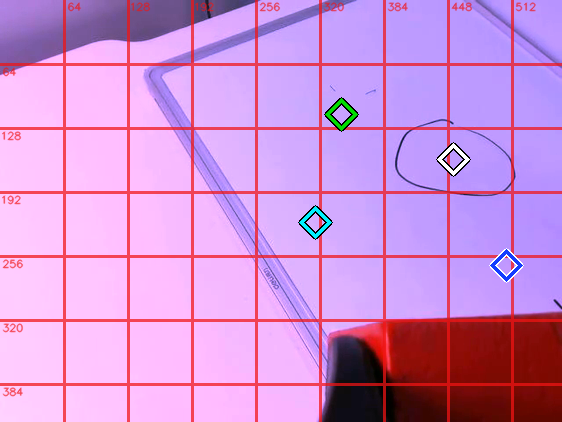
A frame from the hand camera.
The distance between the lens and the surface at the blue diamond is 44.4 cm.
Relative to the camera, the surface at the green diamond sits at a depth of 54.5 cm.
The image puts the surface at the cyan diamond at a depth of 47.4 cm.
